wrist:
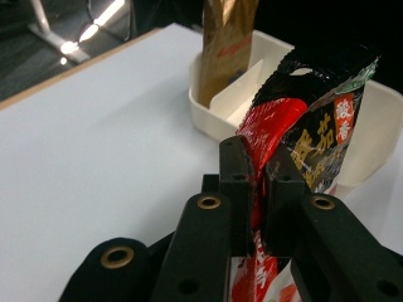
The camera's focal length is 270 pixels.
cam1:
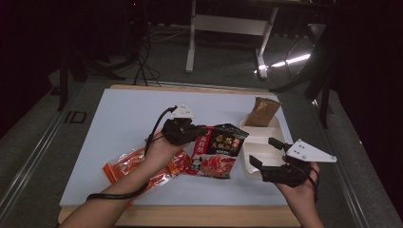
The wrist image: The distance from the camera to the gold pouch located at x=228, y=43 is 31.1 centimetres.
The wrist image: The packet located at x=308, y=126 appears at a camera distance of 12.4 centimetres.
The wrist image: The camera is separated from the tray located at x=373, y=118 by 33.3 centimetres.
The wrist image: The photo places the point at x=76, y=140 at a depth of 34.9 centimetres.
